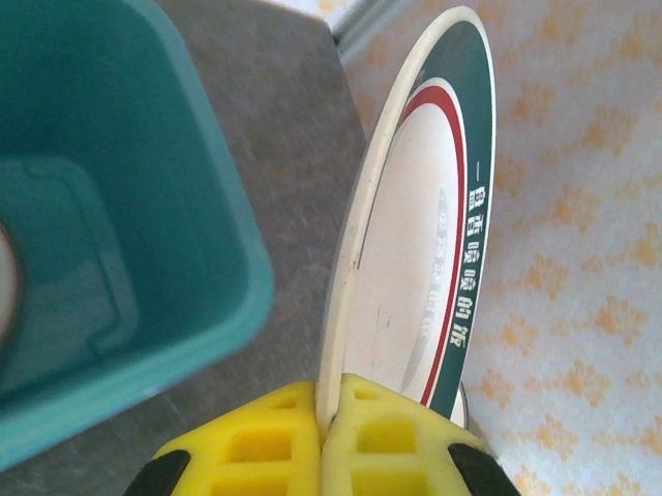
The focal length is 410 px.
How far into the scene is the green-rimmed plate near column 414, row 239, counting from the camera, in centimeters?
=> The depth is 17.4 centimeters.
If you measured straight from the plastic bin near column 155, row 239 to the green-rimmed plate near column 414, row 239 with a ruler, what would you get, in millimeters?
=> The distance is about 205 millimeters.
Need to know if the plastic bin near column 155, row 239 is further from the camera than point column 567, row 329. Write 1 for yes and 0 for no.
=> 0
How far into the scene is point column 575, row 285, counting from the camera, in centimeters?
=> The camera is 49.9 centimeters from point column 575, row 285.
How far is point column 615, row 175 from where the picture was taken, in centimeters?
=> Maybe 45.1 centimeters.
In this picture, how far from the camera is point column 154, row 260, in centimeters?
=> About 30.8 centimeters from the camera.
